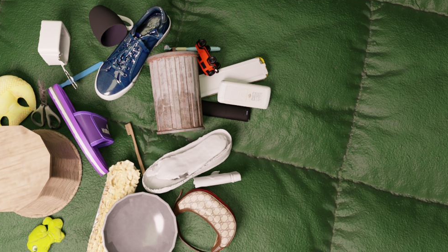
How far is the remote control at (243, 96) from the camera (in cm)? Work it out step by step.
Edge pixels: (218, 91), (269, 98)
Real size across the view: about 13.7 cm
Size in the image = sqrt((269 - 218)^2 + (98 - 91)^2) = 51 px
Focal length: about 420 px
Depth = focal length * real size / size in the image = 420 * 13.7 / 51 = 112.8 cm
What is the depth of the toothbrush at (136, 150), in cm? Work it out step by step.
Edge pixels: (126, 123), (143, 173)
Real size across the view: about 13.8 cm
Size in the image = sqrt((143 - 126)^2 + (173 - 123)^2) = 53 px
Depth = focal length * real size / size in the image = 420 * 13.8 / 53 = 109.4 cm
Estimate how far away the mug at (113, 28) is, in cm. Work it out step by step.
Edge pixels: (88, 14), (127, 33)
Real size across the view: about 11.8 cm
Size in the image = sqrt((127 - 88)^2 + (33 - 14)^2) = 43 px
Depth = focal length * real size / size in the image = 420 * 11.8 / 43 = 115.3 cm
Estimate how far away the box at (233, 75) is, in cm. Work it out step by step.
Edge pixels: (200, 87), (266, 66)
Real size across the view: about 18.5 cm
Size in the image = sqrt((266 - 200)^2 + (87 - 66)^2) = 69 px
Depth = focal length * real size / size in the image = 420 * 18.5 / 69 = 112.6 cm
